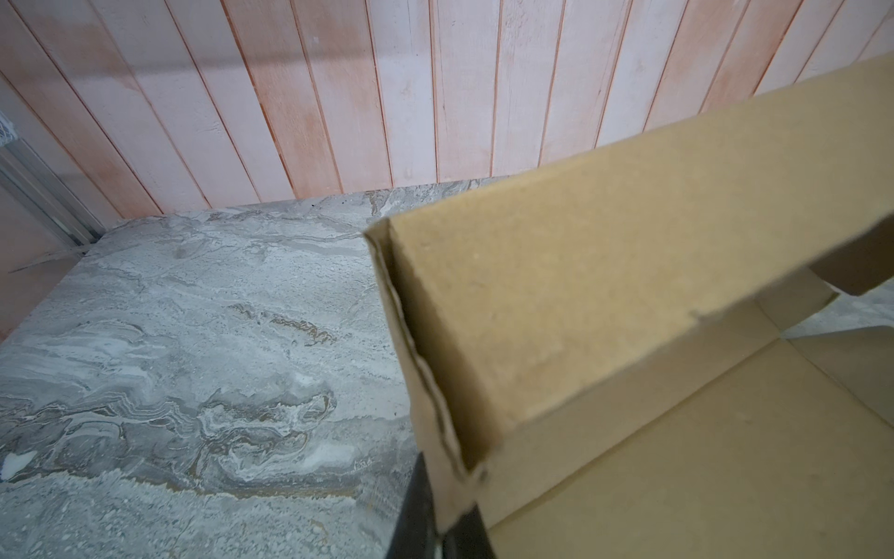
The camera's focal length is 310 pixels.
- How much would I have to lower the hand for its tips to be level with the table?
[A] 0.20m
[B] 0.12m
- B
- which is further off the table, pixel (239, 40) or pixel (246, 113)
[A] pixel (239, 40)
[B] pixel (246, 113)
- A
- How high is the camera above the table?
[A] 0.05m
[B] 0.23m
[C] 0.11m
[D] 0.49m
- B
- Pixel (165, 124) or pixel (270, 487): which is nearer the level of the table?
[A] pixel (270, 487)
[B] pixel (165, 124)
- A
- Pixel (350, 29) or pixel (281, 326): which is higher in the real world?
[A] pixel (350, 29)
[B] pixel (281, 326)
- A
